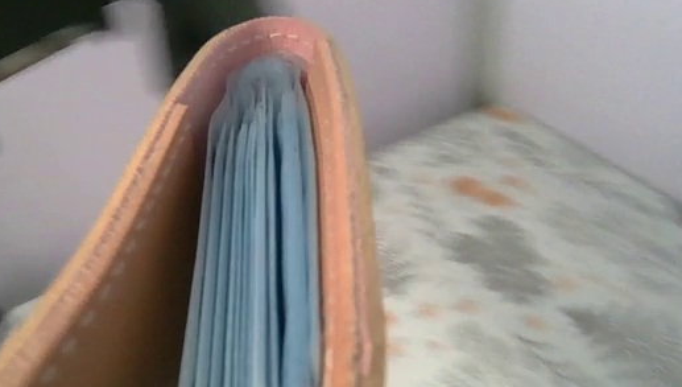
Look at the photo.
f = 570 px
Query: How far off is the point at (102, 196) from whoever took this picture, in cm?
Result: 65.8 cm
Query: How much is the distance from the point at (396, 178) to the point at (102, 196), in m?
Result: 0.366 m
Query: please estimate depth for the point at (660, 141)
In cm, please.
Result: 64.1 cm
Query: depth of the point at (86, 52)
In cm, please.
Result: 57.0 cm
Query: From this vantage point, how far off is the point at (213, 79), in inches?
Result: 3.1 in
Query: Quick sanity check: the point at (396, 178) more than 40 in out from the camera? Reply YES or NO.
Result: NO
